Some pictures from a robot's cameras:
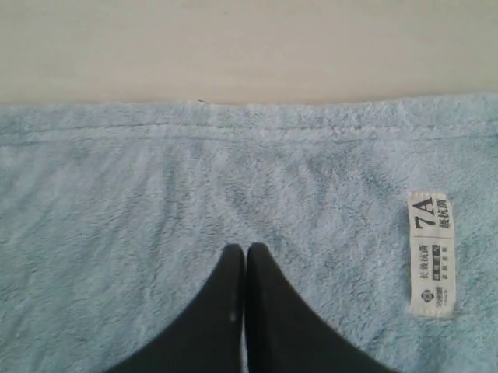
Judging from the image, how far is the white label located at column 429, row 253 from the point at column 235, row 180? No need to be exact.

0.10 m

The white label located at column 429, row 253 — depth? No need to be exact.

0.19 m

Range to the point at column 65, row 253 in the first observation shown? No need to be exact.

0.22 m

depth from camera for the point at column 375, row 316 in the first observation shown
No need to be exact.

0.19 m

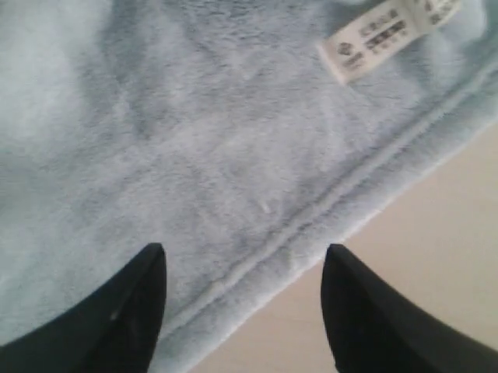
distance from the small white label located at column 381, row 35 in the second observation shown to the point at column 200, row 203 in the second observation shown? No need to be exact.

0.11 m

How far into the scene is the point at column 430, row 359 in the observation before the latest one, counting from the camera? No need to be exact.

0.18 m

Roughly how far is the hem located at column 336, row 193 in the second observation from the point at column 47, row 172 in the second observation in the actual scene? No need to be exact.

0.13 m

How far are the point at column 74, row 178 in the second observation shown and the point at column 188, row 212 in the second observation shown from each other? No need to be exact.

0.05 m

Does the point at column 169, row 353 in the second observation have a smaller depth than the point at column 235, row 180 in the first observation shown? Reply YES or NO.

YES

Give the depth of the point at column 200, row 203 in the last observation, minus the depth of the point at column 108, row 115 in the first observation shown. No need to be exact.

-0.06 m

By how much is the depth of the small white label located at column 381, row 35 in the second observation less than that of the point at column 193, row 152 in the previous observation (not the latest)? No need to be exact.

0.06 m

